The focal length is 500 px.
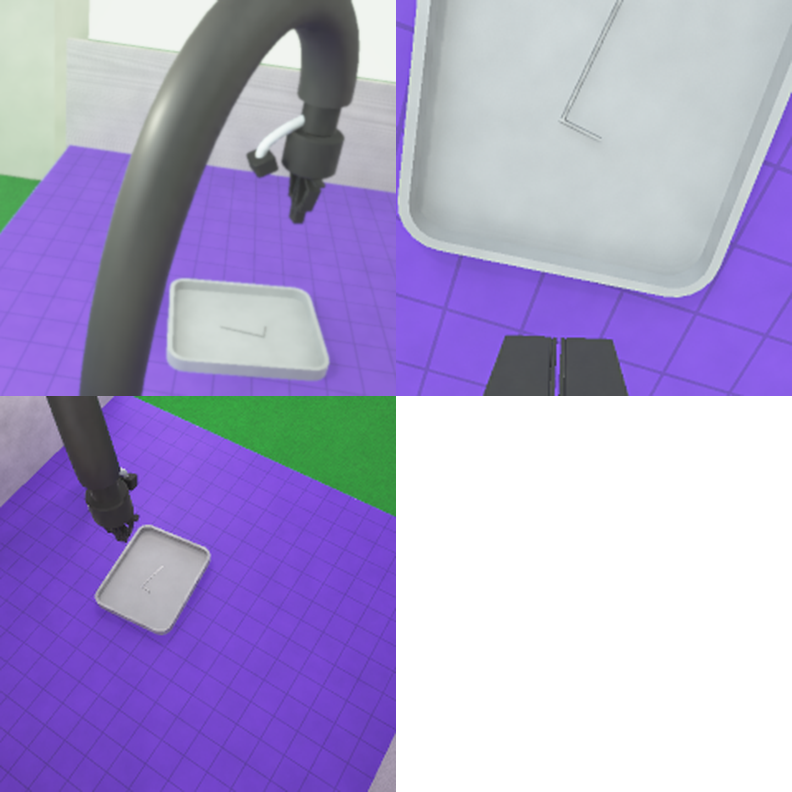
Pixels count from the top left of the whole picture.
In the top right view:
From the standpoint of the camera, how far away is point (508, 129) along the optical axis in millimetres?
320

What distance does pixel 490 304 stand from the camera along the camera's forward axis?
1.187ft

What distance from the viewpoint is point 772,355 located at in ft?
1.285

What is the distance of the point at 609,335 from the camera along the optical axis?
1.235ft

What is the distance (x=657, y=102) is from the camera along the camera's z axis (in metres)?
0.321

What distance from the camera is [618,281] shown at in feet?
1.105

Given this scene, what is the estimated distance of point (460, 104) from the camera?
31.3 centimetres

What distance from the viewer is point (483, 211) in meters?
0.335

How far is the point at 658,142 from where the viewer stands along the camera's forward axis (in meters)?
0.329
